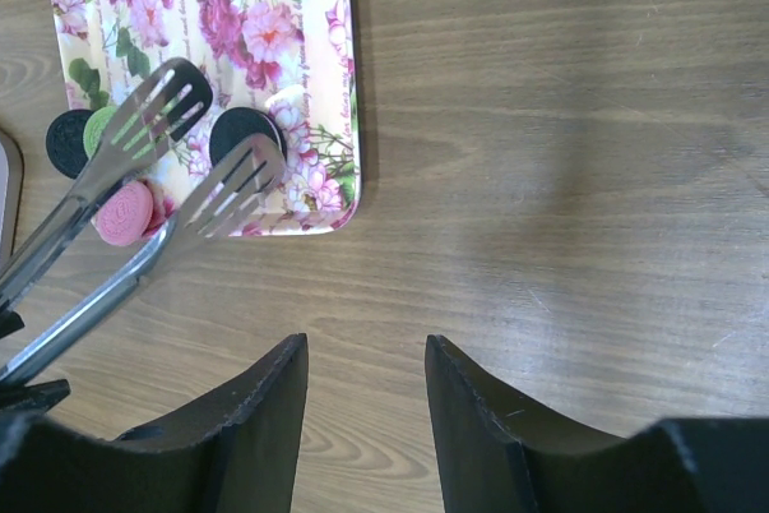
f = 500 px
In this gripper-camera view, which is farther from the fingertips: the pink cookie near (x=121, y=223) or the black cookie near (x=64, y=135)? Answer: The black cookie
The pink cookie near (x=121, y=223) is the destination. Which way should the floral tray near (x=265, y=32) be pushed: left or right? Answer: Left
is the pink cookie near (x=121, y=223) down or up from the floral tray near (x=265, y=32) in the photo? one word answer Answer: Down
